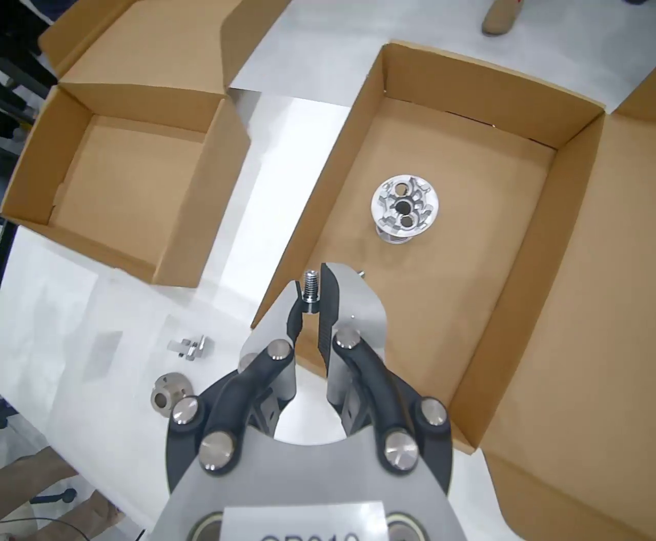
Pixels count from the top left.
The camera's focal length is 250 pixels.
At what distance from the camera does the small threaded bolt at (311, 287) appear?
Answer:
Roughly 12.2cm.
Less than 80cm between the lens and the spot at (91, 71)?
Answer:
Yes.
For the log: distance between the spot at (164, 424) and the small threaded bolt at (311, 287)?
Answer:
Roughly 34.1cm.
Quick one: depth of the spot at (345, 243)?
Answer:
Roughly 30.1cm.
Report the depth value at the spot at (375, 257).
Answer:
Roughly 29.5cm.
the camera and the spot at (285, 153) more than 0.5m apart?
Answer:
No.
